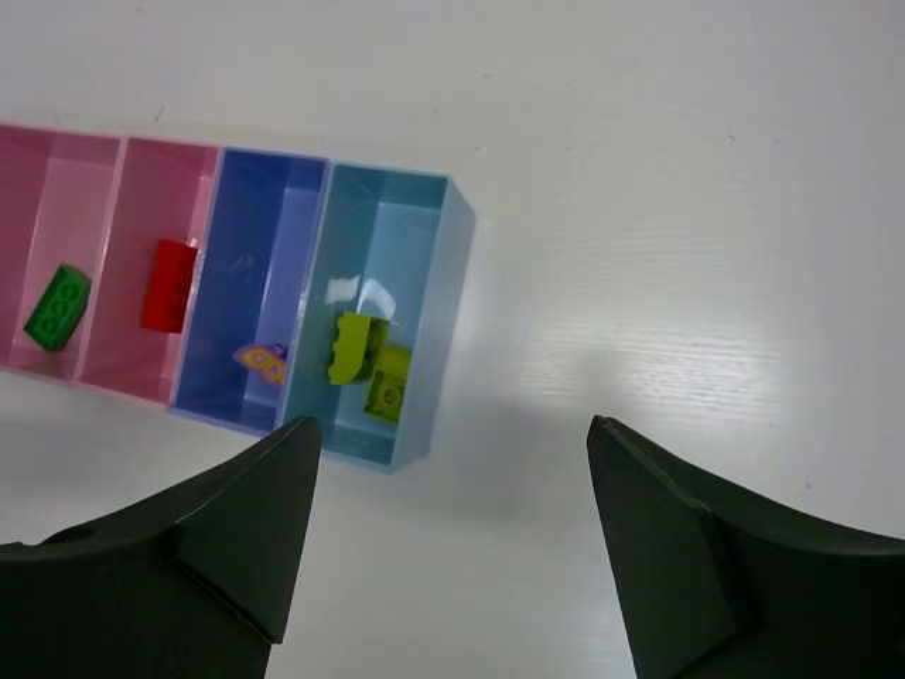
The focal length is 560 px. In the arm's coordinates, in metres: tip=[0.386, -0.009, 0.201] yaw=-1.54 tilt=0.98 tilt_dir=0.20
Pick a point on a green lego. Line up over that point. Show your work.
Green lego: at (51, 324)
Where the gripper would land: (537, 413)
Error right in the picture ≈ -0.376 m
Error up in the picture ≈ 0.069 m
Picture right, in the arm's axes = (cos(yaw), sin(yaw)) = (cos(-1.54), sin(-1.54)) = (0.031, -1.000)
Picture up, in the arm's axes = (-sin(yaw), cos(yaw)) = (1.000, 0.031)
Move = error right × picture right + error up × picture up = -0.376 × (0.031, -1.000) + 0.069 × (1.000, 0.031) = (0.057, 0.378) m
Target = tip + move = (0.386, -0.009) + (0.057, 0.378) = (0.443, 0.369) m
Distance to move = √(0.057² + 0.378²) = 0.382 m
Lined up to begin with (within 0.02 m)? 0.382 ≥ 0.02, so no
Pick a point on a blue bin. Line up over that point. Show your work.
Blue bin: at (390, 258)
Where the gripper would land: (537, 413)
Error right in the picture ≈ -0.098 m
Error up in the picture ≈ 0.105 m
Picture right, in the arm's axes = (cos(yaw), sin(yaw)) = (cos(-1.54), sin(-1.54)) = (0.031, -1.000)
Picture up, in the arm's axes = (-sin(yaw), cos(yaw)) = (1.000, 0.031)
Move = error right × picture right + error up × picture up = -0.098 × (0.031, -1.000) + 0.105 × (1.000, 0.031) = (0.102, 0.101) m
Target = tip + move = (0.386, -0.009) + (0.102, 0.101) = (0.488, 0.092) m
Distance to move = √(0.102² + 0.101²) = 0.144 m
Lined up to begin with (within 0.02 m)? 0.144 ≥ 0.02, so no
